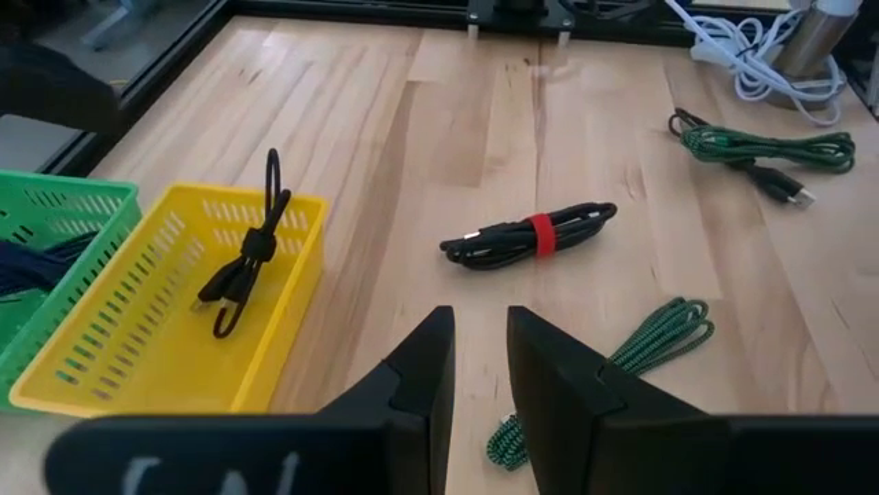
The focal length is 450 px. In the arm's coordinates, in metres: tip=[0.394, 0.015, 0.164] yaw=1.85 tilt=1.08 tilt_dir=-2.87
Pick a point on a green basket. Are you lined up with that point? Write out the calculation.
Green basket: pixel (56, 208)
Spot straight below the gripper: below the image
Gap right in the image: about -0.288 m
Gap up in the image: about 0.175 m
Image right, in the arm's axes = (cos(yaw), sin(yaw)) = (cos(1.85), sin(1.85)) = (-0.276, 0.961)
Image up, in the arm's axes = (-sin(yaw), cos(yaw)) = (-0.961, -0.276)
Move = gap right * image right + gap up * image up = -0.288 * (-0.276, 0.961) + 0.175 * (-0.961, -0.276) = (-0.089, -0.325) m
Goal = tip + move = (0.394, 0.015) + (-0.089, -0.325) = (0.305, -0.310) m
Length of the move = sqrt((-0.089)^2 + (-0.325)^2) = 0.337 m
Lined up (within 0.02 m)? 0.337 >= 0.02, so no
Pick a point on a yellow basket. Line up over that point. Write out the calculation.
Yellow basket: pixel (132, 358)
Spot straight below the gripper: below the image
Gap right in the image: about -0.201 m
Gap up in the image: about 0.073 m
Image right, in the arm's axes = (cos(yaw), sin(yaw)) = (cos(1.85), sin(1.85)) = (-0.276, 0.961)
Image up, in the arm's axes = (-sin(yaw), cos(yaw)) = (-0.961, -0.276)
Move = gap right * image right + gap up * image up = -0.201 * (-0.276, 0.961) + 0.073 * (-0.961, -0.276) = (-0.015, -0.213) m
Goal = tip + move = (0.394, 0.015) + (-0.015, -0.213) = (0.379, -0.198) m
Length of the move = sqrt((-0.015)^2 + (-0.213)^2) = 0.214 m
Lined up already (within 0.02 m)? 0.214 >= 0.02, so no
